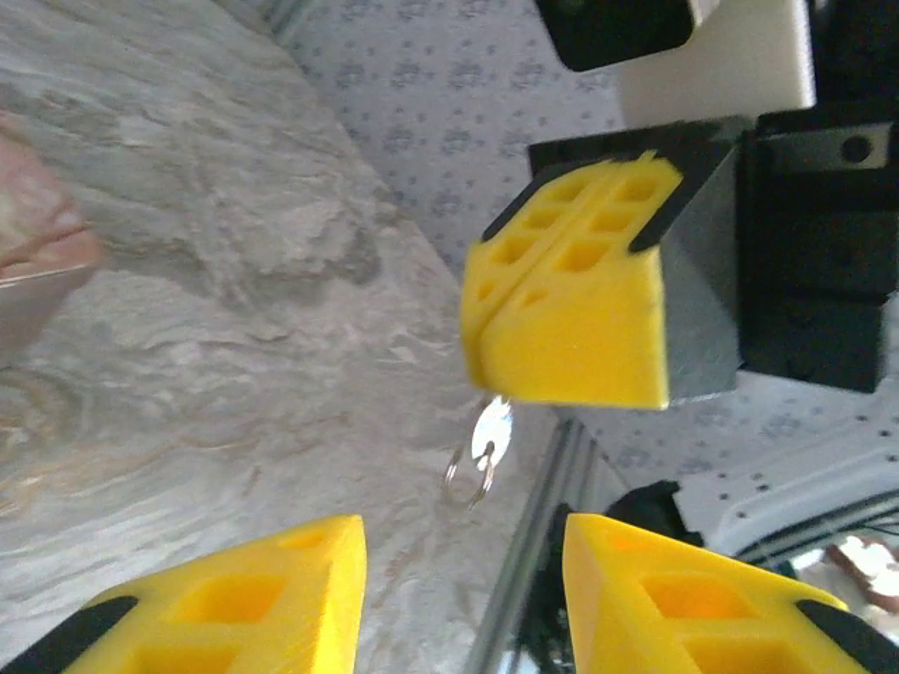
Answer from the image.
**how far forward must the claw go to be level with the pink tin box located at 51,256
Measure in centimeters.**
14.3cm

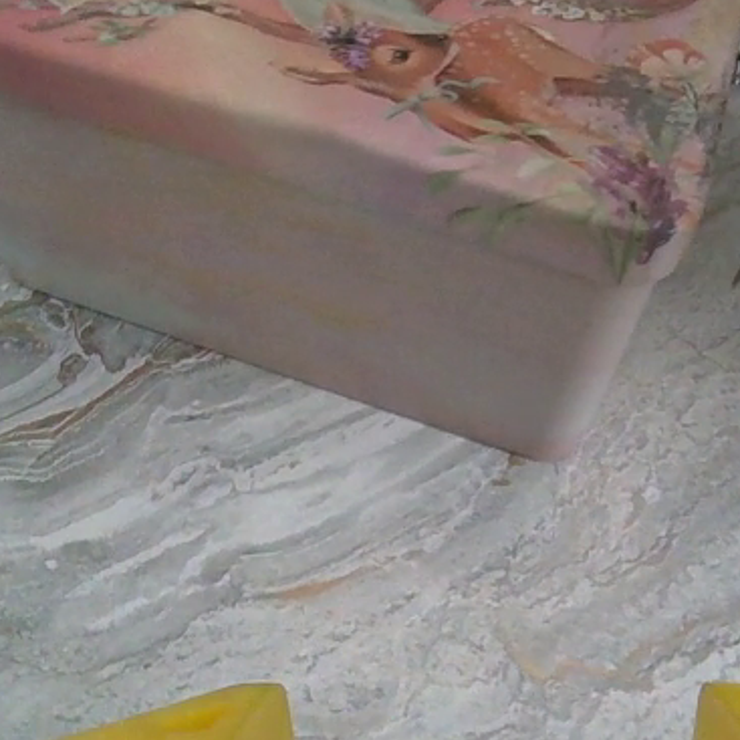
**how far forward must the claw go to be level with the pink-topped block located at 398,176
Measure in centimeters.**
8.4cm

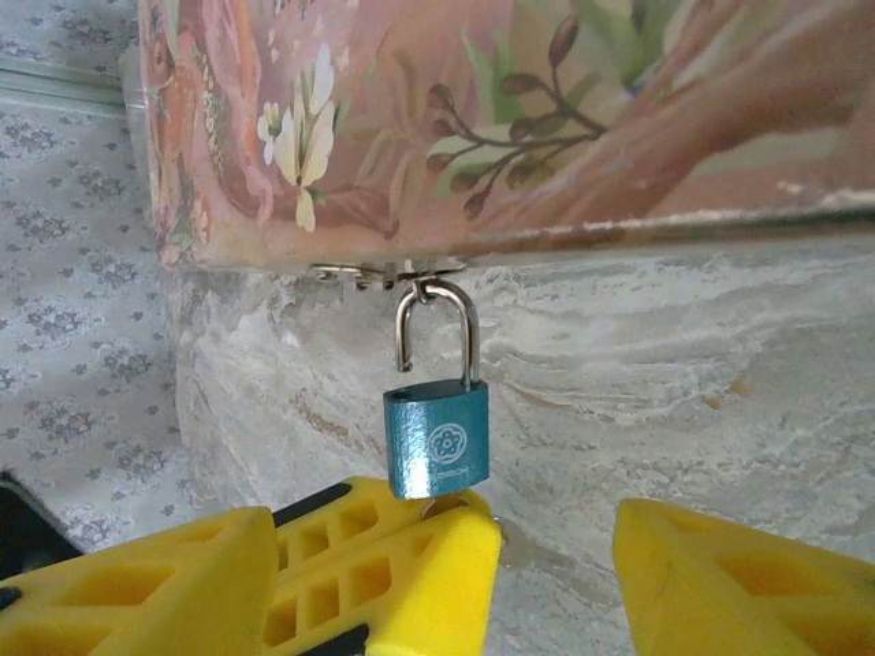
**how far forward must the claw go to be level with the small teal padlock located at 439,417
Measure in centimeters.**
3.0cm

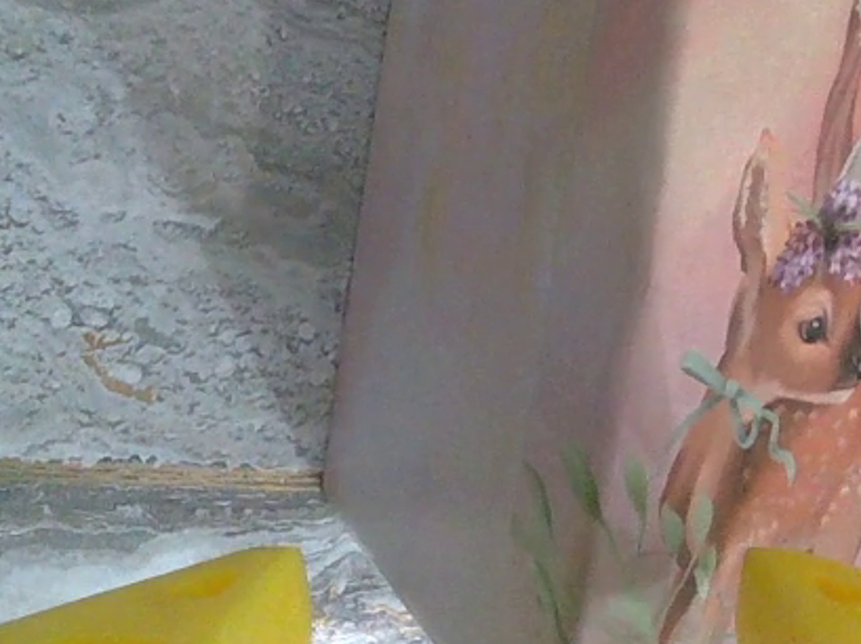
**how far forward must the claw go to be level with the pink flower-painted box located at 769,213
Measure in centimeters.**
1.9cm

